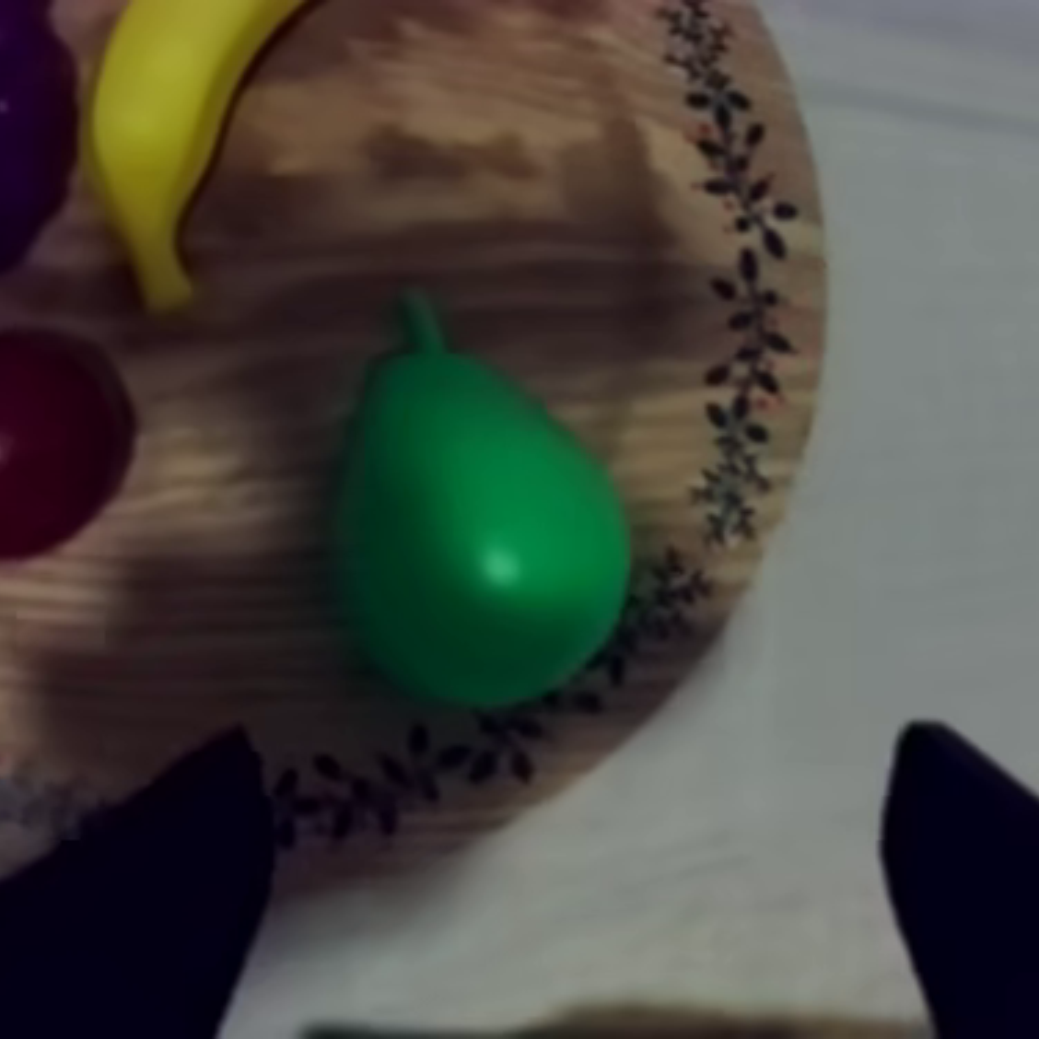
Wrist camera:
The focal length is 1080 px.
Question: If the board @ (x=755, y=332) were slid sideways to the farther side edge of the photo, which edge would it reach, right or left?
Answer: Left

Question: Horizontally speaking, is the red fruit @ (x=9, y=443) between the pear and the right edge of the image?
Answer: No

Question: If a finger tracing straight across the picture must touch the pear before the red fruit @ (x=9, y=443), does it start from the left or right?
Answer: Right

